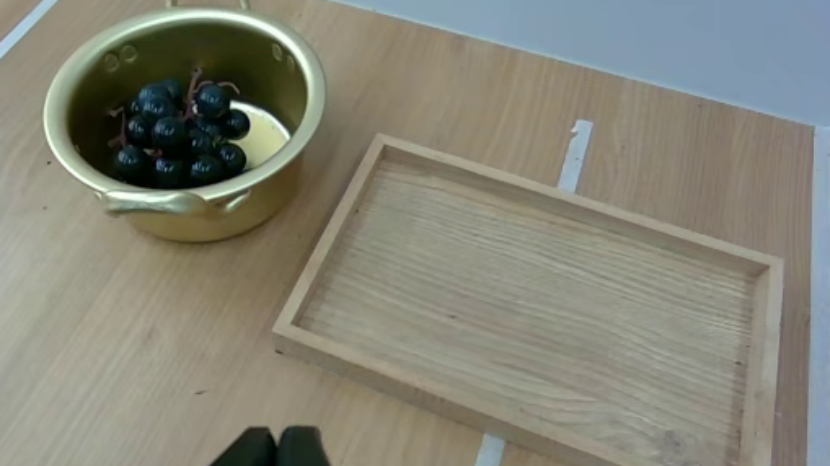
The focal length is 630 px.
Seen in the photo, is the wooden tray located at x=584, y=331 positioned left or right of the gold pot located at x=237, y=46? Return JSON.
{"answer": "right"}

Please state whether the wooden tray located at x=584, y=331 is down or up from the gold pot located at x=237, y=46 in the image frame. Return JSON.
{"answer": "down"}

